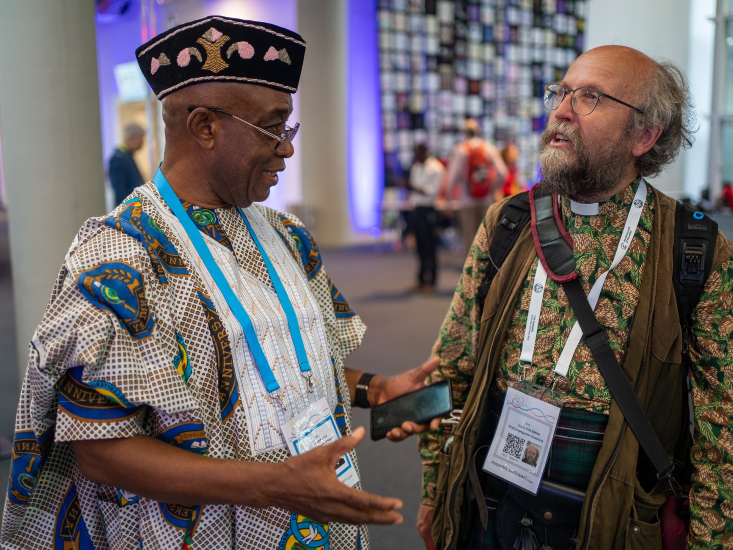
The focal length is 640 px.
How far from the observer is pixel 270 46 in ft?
4.11

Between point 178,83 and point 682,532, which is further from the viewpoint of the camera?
point 682,532

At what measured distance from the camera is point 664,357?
4.65 feet

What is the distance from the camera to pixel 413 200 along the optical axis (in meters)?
8.15

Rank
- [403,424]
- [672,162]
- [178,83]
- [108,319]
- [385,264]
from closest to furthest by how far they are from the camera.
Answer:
[108,319]
[178,83]
[403,424]
[672,162]
[385,264]

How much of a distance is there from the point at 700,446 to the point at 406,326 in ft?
15.2

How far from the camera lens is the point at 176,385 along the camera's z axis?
108 centimetres

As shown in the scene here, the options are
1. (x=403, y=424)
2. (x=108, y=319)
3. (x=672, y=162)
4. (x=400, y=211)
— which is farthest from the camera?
(x=400, y=211)

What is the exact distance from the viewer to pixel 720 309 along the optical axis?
4.66ft

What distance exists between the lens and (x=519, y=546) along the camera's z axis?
1548 millimetres

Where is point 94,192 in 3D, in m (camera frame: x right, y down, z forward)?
(-1.44, -0.44, 3.40)

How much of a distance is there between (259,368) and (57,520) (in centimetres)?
50

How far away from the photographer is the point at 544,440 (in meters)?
1.49

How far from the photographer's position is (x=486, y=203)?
24.2 ft

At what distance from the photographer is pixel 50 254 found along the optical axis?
10.9ft

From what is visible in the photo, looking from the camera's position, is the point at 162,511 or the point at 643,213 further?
the point at 643,213

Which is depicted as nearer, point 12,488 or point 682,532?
point 12,488

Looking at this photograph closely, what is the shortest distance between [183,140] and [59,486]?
0.71 metres

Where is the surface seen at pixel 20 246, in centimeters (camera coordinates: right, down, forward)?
(-180, -15, 334)

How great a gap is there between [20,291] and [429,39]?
1109 cm

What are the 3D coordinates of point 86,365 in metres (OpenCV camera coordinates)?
(-0.45, 0.14, 1.02)

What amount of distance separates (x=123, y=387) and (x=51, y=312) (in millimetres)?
183

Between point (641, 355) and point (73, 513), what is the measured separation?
1.24m
